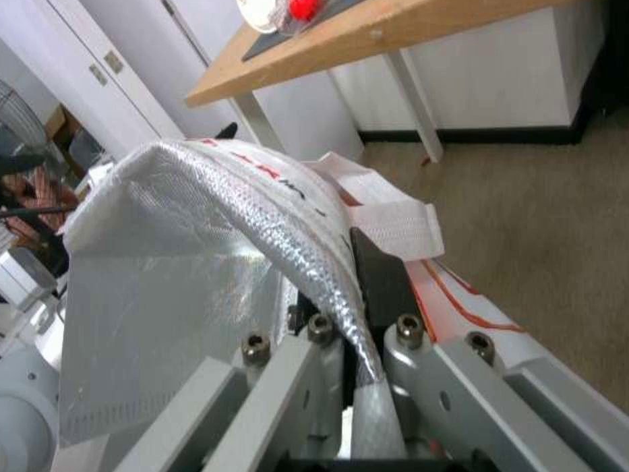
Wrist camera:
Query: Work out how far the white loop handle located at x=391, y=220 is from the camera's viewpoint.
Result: 16.7 centimeters
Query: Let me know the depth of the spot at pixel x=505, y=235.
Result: 90.1 centimeters
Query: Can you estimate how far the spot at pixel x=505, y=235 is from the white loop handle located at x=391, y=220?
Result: 88.5 centimeters
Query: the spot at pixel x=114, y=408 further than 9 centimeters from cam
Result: yes
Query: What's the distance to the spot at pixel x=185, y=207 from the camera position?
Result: 17.3 centimeters
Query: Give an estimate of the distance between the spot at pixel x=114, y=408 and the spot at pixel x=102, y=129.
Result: 105.3 centimeters
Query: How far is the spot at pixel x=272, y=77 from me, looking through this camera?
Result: 40.9 centimeters
